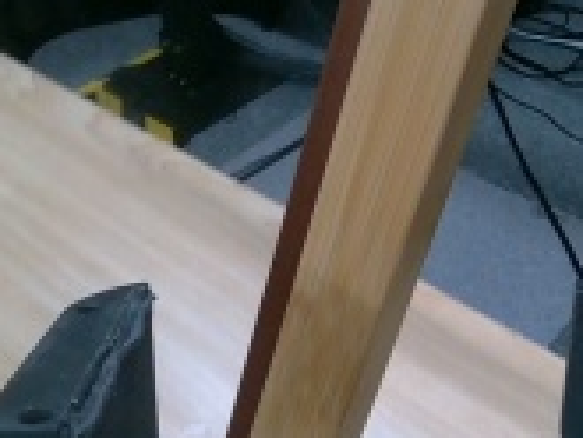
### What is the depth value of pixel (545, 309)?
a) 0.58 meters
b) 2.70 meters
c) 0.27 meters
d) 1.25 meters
d)

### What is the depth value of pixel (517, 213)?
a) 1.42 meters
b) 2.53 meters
a)

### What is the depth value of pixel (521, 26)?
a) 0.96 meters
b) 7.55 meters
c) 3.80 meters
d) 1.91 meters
d)

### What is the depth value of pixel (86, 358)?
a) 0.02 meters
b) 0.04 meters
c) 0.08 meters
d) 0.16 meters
c)

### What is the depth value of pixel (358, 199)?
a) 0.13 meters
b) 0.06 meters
a)

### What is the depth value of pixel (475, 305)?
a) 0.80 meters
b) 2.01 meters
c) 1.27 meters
c)

